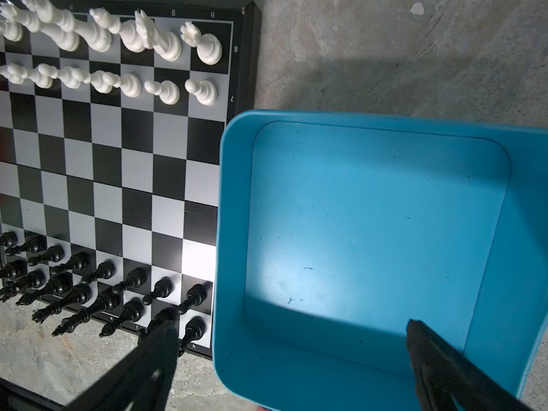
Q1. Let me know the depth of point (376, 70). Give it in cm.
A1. The camera is 15.7 centimeters from point (376, 70).

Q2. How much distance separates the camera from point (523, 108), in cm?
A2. About 13.7 centimeters from the camera.

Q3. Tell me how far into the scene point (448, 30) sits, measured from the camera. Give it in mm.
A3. 141 millimeters or so.

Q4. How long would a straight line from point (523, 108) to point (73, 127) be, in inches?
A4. Straight line: 13.8 inches.

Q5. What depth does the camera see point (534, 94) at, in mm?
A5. 134 millimeters.

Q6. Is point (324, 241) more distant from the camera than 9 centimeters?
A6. Yes

